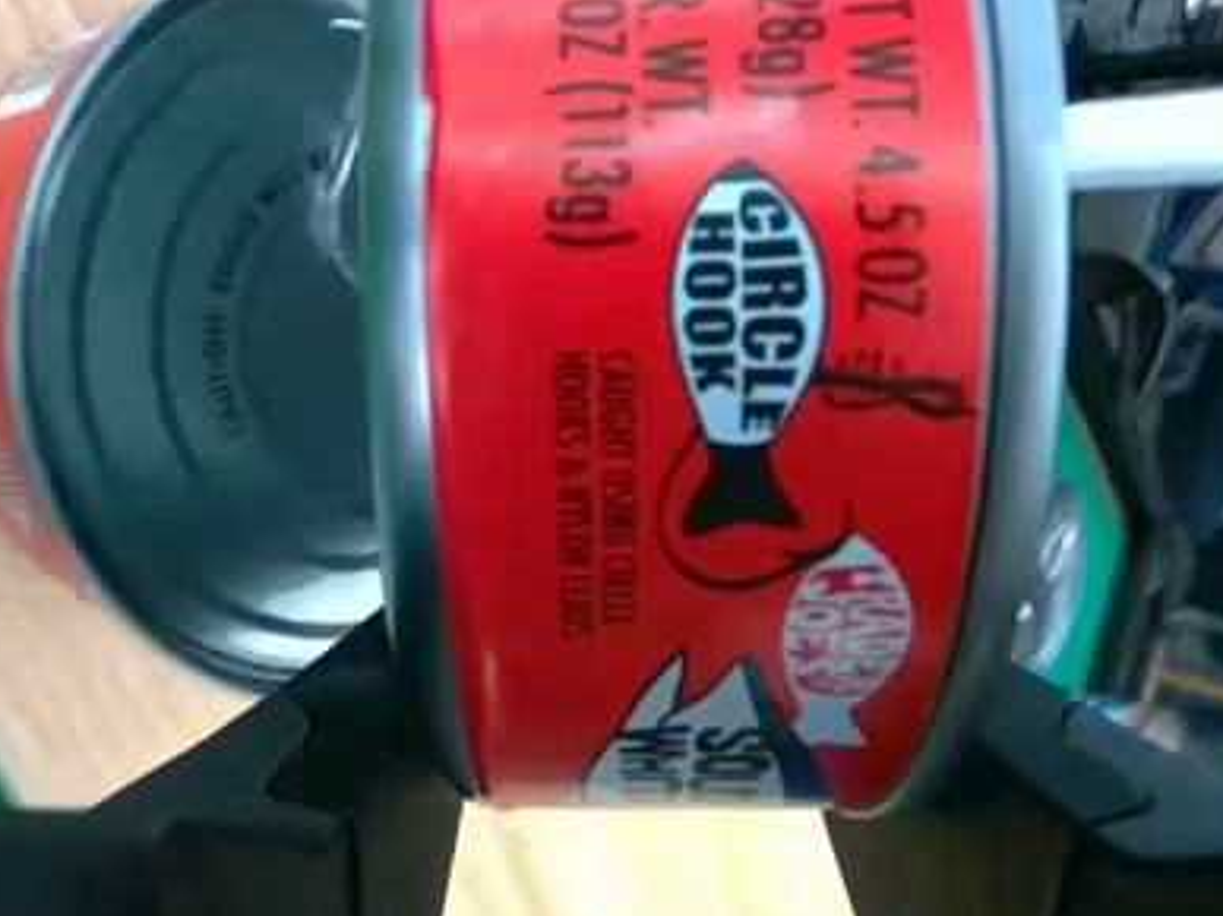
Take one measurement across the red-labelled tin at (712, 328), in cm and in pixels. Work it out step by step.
True size: about 4.0 cm
Opposite edges: (368, 328), (1063, 328)
Size in pixels = 1063 - 368 = 695 px
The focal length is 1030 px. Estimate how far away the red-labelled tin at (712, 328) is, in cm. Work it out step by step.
Depth = focal length * true size / size in pixels = 1030 * 4.0 / 695 = 5.9 cm
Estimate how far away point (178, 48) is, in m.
0.096
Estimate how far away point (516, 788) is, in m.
0.073
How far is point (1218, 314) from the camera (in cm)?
202.3
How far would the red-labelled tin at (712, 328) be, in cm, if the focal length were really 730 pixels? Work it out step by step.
Depth = focal length * true size / size in pixels = 730 * 4.0 / 695 = 4.2 cm
